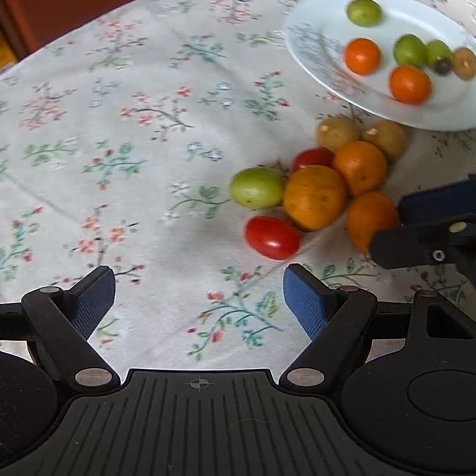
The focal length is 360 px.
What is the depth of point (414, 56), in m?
0.24
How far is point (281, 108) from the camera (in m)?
0.25
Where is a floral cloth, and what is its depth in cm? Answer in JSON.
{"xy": [106, 150], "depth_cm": 25.0}
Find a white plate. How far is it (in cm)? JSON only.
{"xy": [319, 30], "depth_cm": 29.3}
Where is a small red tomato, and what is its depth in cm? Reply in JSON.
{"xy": [273, 238], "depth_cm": 18.3}
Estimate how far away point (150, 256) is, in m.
0.20
